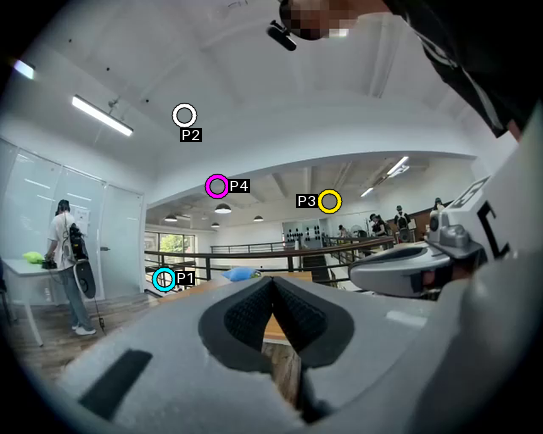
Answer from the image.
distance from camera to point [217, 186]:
2.17 meters
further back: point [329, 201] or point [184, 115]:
point [329, 201]
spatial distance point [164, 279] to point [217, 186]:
2.32 meters
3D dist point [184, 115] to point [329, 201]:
6.73 meters
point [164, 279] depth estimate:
2.10 meters
